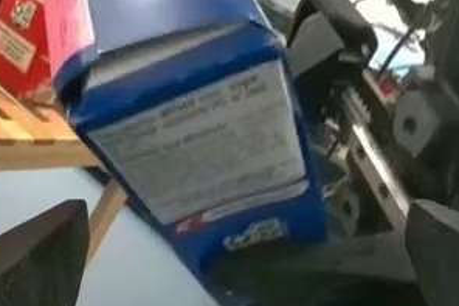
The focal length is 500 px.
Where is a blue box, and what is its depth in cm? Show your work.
Position in the image: (171, 76)
Opposite edges: (88, 143), (273, 34)
Apparent span = sqrt((273 - 88)**2 + (143 - 34)**2) = 215 px
True span ~ 3.7 cm
Depth = focal length * true span / apparent span = 500 * 3.7 / 215 = 8.6 cm
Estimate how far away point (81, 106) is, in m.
0.09
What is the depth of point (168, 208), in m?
0.11
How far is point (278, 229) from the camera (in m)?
0.14
